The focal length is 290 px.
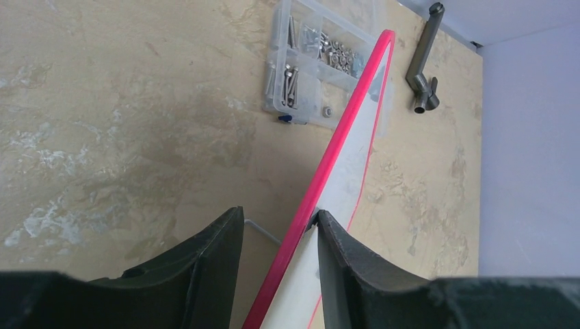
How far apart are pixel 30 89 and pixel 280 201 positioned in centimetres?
25.2

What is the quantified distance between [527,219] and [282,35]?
0.760 meters

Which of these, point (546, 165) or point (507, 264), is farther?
point (507, 264)

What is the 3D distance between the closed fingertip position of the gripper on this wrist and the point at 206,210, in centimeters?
17.7

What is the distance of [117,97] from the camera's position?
250mm

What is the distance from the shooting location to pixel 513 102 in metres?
0.744

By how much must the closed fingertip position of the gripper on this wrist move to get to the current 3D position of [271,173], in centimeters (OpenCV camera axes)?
(-2.0, -1.7, 20.4)

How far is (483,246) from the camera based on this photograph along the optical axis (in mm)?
795

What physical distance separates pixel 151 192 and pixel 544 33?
918mm

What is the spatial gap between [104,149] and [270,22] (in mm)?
228

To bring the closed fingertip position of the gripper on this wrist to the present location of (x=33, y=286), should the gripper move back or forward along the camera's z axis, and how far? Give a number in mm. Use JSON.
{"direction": "back", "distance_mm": 115}

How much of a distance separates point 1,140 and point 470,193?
85.6cm

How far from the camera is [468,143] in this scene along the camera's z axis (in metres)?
0.731

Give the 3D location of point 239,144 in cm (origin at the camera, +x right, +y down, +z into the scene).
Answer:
(-6.1, -2.5, 32.6)

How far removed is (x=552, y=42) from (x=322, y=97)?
67.0 cm

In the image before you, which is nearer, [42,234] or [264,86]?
[42,234]

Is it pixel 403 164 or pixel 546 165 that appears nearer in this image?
pixel 403 164

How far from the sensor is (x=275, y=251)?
35.9 centimetres

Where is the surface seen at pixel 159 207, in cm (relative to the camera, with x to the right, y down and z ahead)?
(-12.6, 3.8, 27.4)

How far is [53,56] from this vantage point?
223mm

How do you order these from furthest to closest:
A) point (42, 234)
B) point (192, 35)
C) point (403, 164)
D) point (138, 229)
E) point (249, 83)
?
point (403, 164), point (249, 83), point (192, 35), point (138, 229), point (42, 234)

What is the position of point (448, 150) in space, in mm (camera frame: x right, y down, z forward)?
(345, -37, 657)

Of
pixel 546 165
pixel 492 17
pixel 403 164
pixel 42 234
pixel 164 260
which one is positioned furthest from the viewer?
pixel 546 165

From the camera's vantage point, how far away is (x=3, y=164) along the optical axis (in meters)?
0.207

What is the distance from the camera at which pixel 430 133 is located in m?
0.602

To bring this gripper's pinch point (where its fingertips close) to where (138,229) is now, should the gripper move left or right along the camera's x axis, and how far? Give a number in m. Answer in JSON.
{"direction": "left", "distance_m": 0.132}

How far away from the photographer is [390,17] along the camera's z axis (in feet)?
1.658
